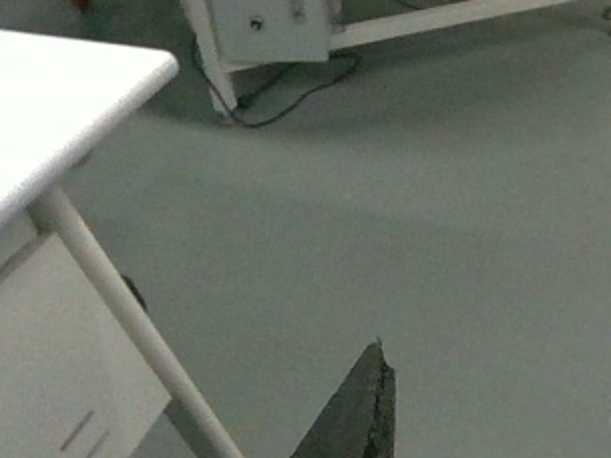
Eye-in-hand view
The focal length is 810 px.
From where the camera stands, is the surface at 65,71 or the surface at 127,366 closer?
the surface at 65,71
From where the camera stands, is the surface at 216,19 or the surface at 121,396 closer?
the surface at 121,396
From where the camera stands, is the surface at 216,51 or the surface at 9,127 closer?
the surface at 9,127
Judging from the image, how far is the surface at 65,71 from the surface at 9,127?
around 0.085 m
